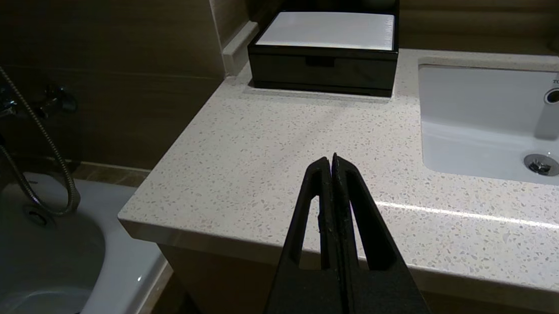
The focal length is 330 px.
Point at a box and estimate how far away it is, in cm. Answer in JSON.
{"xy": [327, 55], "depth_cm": 47.1}
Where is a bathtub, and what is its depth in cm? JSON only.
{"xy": [41, 282], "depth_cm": 90.6}
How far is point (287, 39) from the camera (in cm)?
49.5
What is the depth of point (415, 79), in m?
0.536
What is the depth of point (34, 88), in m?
0.713
